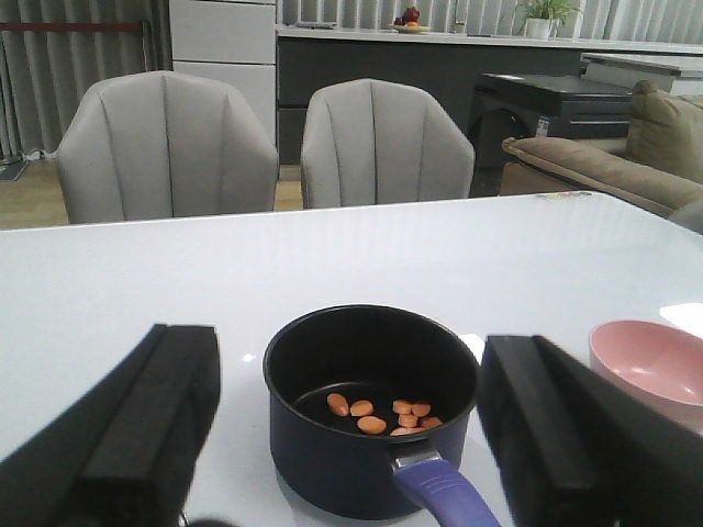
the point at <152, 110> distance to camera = 1255 mm
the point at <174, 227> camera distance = 853 mm
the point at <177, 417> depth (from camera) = 89 mm
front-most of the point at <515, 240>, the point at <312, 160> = the point at <515, 240>
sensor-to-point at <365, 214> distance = 962 mm
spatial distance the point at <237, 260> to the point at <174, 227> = 155 mm
